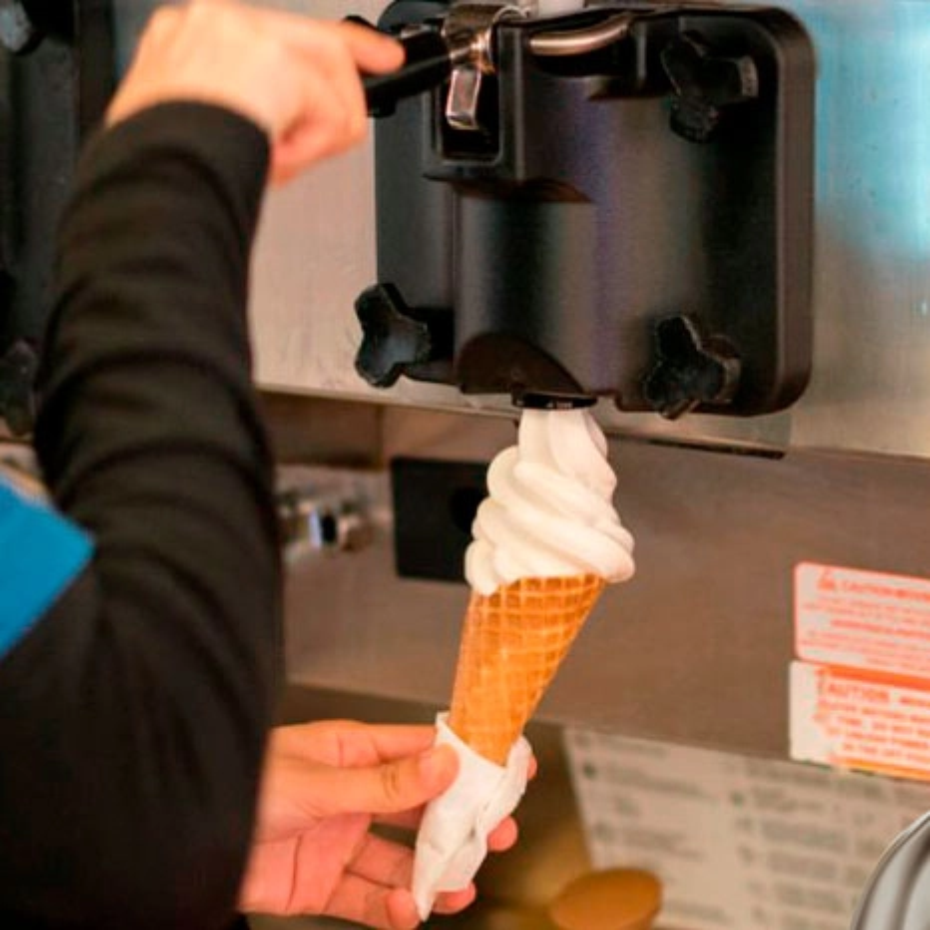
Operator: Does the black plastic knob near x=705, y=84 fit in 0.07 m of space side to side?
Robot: yes
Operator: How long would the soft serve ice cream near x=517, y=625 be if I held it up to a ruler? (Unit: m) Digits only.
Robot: 0.22
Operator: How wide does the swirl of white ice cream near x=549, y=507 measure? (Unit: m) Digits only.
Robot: 0.06
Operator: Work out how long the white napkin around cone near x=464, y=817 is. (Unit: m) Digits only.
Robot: 0.09
